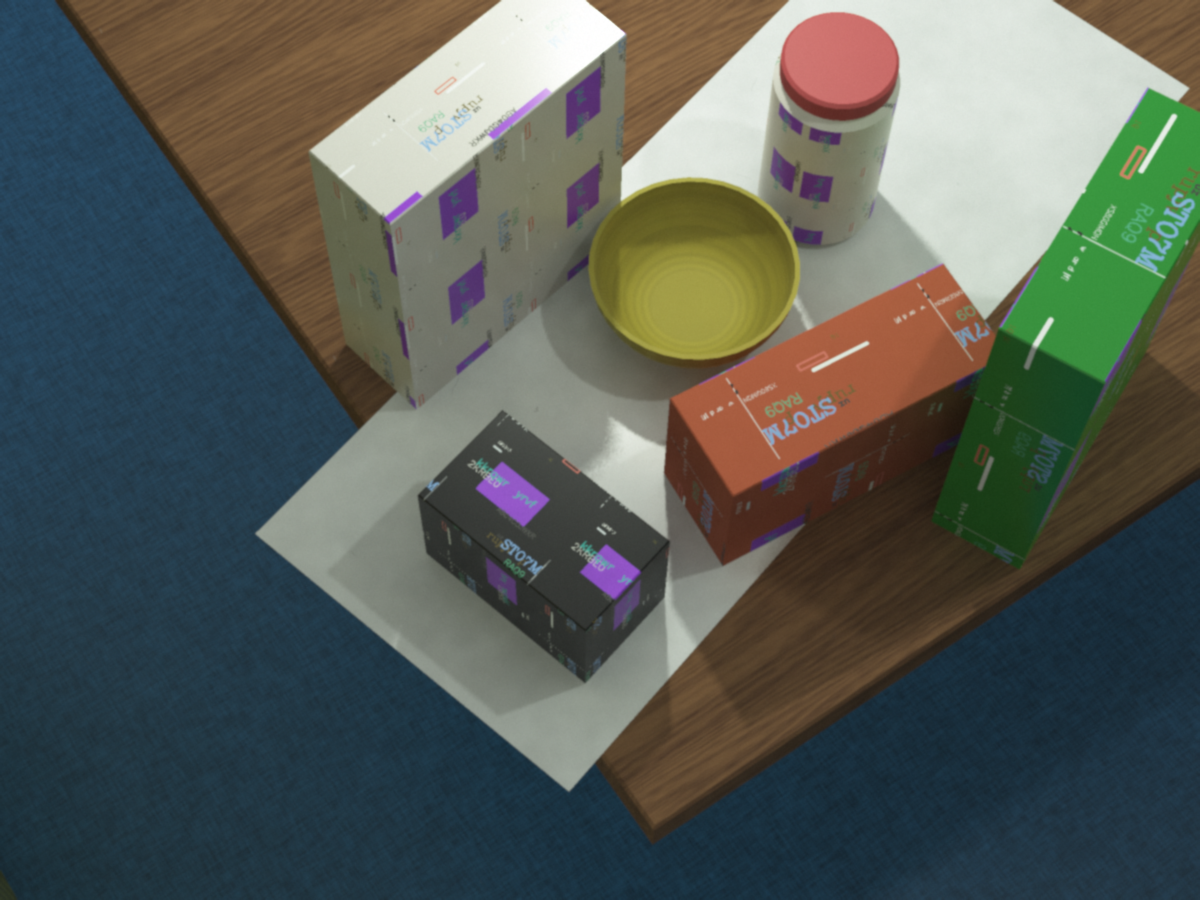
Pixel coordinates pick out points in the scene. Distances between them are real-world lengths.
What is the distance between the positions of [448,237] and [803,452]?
0.217 m

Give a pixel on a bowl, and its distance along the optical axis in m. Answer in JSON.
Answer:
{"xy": [694, 272], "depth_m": 1.310}

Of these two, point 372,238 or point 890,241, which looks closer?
point 372,238

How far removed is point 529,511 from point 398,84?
231 mm

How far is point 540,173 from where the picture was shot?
3.873 ft

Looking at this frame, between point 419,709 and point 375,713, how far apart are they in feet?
0.141

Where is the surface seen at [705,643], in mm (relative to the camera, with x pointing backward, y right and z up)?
(-1210, 58, -106)

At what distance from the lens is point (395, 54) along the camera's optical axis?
138.2 centimetres

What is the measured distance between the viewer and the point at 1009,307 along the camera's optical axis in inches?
51.41

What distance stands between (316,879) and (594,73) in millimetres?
1143

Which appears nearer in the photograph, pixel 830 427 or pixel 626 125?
pixel 830 427

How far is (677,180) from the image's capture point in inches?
50.63

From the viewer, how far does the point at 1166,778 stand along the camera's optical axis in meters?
2.134

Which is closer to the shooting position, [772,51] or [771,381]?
[771,381]

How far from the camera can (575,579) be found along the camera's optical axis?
1141mm

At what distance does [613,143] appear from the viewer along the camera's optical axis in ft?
4.017

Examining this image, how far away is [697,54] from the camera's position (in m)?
1.385

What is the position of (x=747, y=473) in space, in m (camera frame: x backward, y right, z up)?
(-1.153, 0.077, -0.012)
